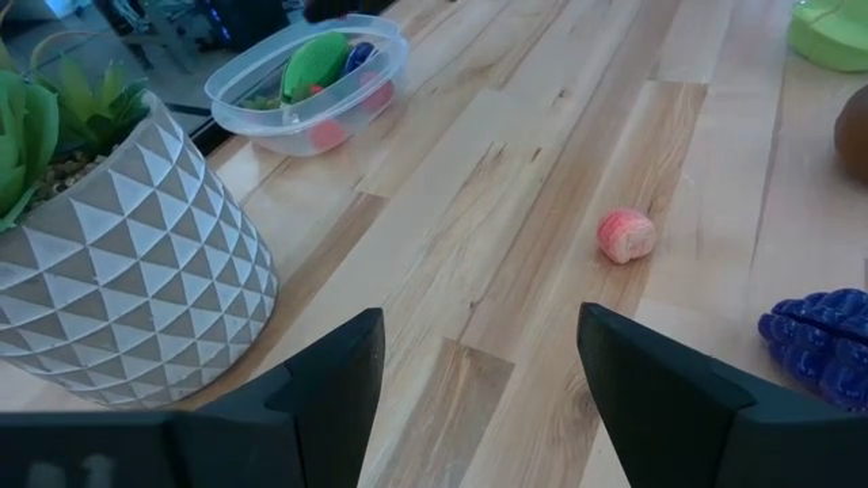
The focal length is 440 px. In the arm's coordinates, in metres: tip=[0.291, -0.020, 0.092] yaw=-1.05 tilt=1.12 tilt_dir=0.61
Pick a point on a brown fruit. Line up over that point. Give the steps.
Brown fruit: at (848, 155)
Where the gripper would land: (505, 466)
Error right in the picture ≈ 0.195 m
Error up in the picture ≈ 0.134 m
Picture right, in the arm's axes = (cos(yaw), sin(yaw)) = (cos(-1.05), sin(-1.05)) = (0.498, -0.867)
Picture up, in the arm's axes = (-sin(yaw), cos(yaw)) = (0.867, 0.498)
Move = error right × picture right + error up × picture up = 0.195 × (0.498, -0.867) + 0.134 × (0.867, 0.498) = (0.213, -0.102) m
Target = tip + move = (0.291, -0.020) + (0.213, -0.102) = (0.504, -0.122) m
Length of the move = √(0.213² + (-0.102)²) = 0.236 m
Lined up before moving (within 0.02 m)? 0.236 ≥ 0.02, so no
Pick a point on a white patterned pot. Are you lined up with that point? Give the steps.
White patterned pot: at (140, 279)
Where the gripper would land: (505, 466)
Error right in the picture ≈ -0.149 m
Error up in the picture ≈ 0.060 m
Picture right, in the arm's axes = (cos(yaw), sin(yaw)) = (cos(-1.05), sin(-1.05)) = (0.498, -0.867)
Picture up, in the arm's axes = (-sin(yaw), cos(yaw)) = (0.867, 0.498)
Move = error right × picture right + error up × picture up = -0.149 × (0.498, -0.867) + 0.060 × (0.867, 0.498) = (-0.022, 0.159) m
Target = tip + move = (0.291, -0.020) + (-0.022, 0.159) = (0.269, 0.139) m
Length of the move = √((-0.022)² + 0.159²) = 0.161 m
Lined up (within 0.02 m)? 0.161 ≥ 0.02, so no
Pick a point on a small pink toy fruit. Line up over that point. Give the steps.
Small pink toy fruit: at (625, 231)
Where the gripper would land: (505, 466)
Error right in the picture ≈ 0.072 m
Error up in the picture ≈ 0.099 m
Picture right, in the arm's axes = (cos(yaw), sin(yaw)) = (cos(-1.05), sin(-1.05)) = (0.498, -0.867)
Picture up, in the arm's axes = (-sin(yaw), cos(yaw)) = (0.867, 0.498)
Move = error right × picture right + error up × picture up = 0.072 × (0.498, -0.867) + 0.099 × (0.867, 0.498) = (0.122, -0.013) m
Target = tip + move = (0.291, -0.020) + (0.122, -0.013) = (0.413, -0.033) m
Length of the move = √(0.122² + (-0.013)²) = 0.123 m
Lined up before moving (within 0.02 m)? 0.123 ≥ 0.02, so no
